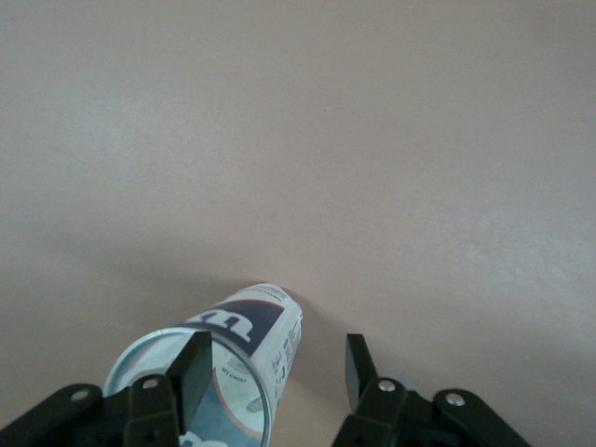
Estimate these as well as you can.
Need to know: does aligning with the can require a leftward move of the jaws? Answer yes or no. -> Yes.
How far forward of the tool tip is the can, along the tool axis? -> 3.7 cm.
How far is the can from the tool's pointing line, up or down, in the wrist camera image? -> Up by 0.4 cm.
